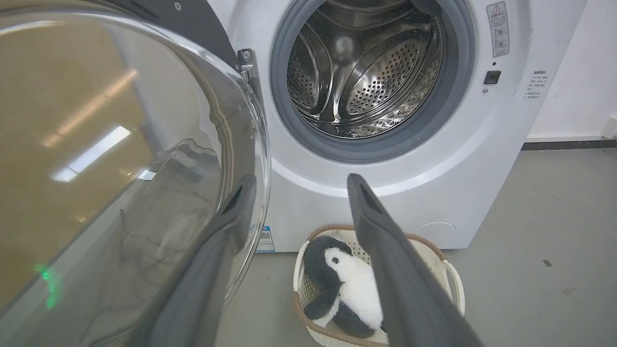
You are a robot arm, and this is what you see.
Judge whether the spot at pixel (x=328, y=301) lies more than 9 inches away from the camera. Return a boolean.
True
The spot at pixel (x=333, y=223) is how far from the camera? Round it.
23 inches
I need the actual distance from the spot at pixel (x=333, y=223) to the spot at pixel (x=473, y=56), not the on-screen one. Round it.
17 inches
Estimate the extra distance from the camera to the spot at pixel (x=562, y=223) compared with the spot at pixel (x=473, y=56). Round it.
13 inches
